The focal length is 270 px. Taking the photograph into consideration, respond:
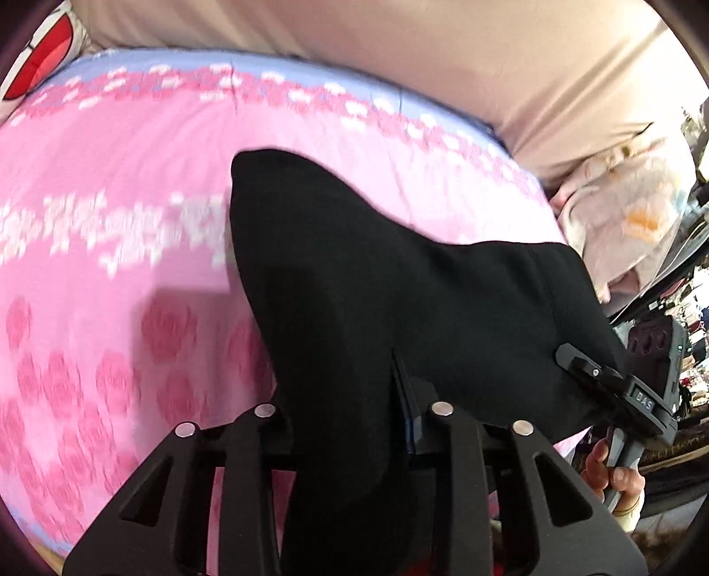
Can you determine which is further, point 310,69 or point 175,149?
point 310,69

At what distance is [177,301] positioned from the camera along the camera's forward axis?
155 mm

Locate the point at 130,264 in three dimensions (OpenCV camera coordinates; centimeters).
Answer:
(-16.4, -1.7, 14.7)

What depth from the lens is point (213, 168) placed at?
0.216 m

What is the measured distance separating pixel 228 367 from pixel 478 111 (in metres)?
0.604

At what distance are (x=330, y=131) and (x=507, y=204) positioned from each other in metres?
0.347

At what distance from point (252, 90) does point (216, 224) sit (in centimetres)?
26.9

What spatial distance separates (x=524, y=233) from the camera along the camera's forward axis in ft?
1.403

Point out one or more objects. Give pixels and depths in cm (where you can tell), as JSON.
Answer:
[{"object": "pink rose-print bed", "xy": [111, 266]}, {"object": "beige curtain", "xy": [398, 58], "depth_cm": 31.6}, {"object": "pale floral blanket", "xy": [629, 212]}, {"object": "black pants", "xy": [398, 288]}]

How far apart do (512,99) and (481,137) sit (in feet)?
0.474

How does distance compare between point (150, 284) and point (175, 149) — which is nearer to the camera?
point (150, 284)

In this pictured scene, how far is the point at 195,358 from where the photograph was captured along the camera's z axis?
0.475 ft

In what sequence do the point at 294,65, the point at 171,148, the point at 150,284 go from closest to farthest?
the point at 150,284, the point at 171,148, the point at 294,65

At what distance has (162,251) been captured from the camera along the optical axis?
0.163 meters

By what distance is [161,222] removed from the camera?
0.563ft

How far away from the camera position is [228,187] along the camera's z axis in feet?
0.701

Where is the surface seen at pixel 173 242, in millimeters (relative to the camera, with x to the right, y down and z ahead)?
(-137, -35, 171)

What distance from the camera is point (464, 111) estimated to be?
1.444 feet
